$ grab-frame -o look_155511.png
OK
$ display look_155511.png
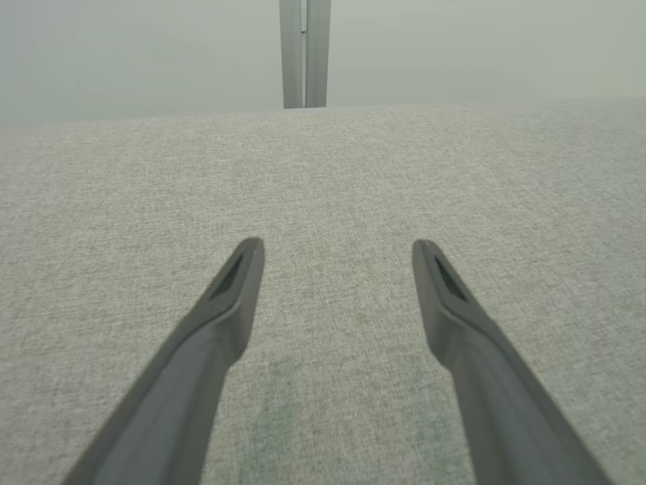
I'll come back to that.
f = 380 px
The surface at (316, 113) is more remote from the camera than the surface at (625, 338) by 176 millimeters.
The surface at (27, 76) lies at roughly 528 millimeters from the camera.
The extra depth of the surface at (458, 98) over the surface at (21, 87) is 177 millimeters.
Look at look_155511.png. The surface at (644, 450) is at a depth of 119 millimeters.
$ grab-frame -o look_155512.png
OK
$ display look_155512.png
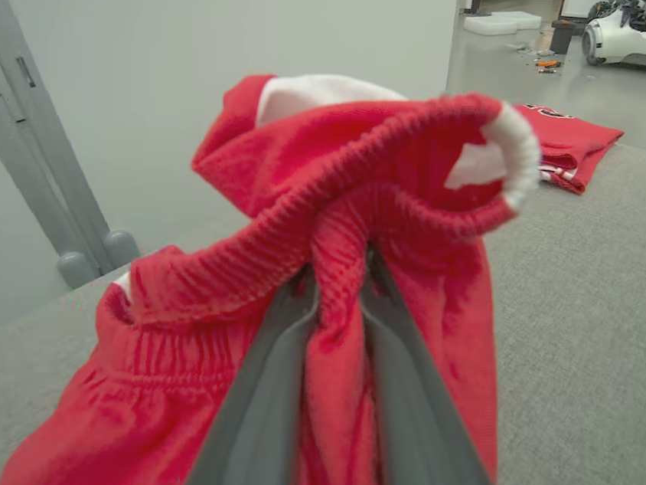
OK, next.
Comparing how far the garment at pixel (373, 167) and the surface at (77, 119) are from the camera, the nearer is the garment at pixel (373, 167).
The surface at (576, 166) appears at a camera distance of 368 millimeters.
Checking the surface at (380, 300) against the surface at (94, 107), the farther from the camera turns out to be the surface at (94, 107).
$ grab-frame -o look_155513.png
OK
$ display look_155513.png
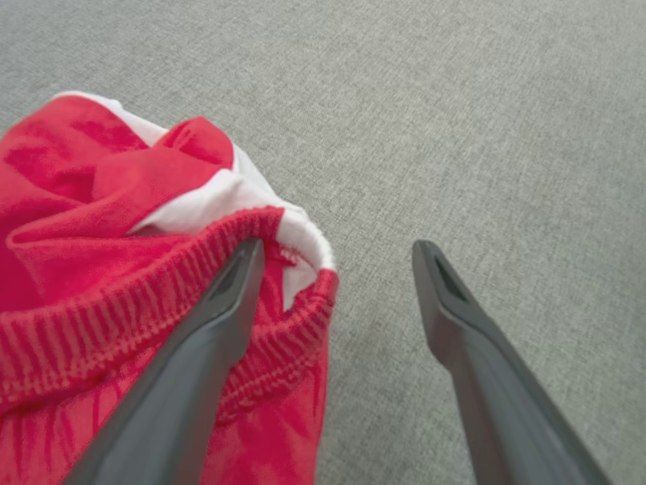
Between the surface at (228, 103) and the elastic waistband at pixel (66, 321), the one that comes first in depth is the elastic waistband at pixel (66, 321).
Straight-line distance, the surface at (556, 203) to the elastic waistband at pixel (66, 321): 180 millimeters.
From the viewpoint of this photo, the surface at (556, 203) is 159 millimeters away.
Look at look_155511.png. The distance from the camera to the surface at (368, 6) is 574 millimeters.
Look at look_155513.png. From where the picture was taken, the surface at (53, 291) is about 93 millimeters away.
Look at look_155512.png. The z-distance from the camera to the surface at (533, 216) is 337 millimeters.
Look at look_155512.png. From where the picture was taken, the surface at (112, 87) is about 507 millimeters away.
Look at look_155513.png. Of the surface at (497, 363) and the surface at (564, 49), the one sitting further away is the surface at (564, 49).
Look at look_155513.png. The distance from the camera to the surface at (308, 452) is 105 millimeters.
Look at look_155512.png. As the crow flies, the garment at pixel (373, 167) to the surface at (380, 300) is 30 millimeters.
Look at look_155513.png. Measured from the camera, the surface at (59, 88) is 163 millimeters away.
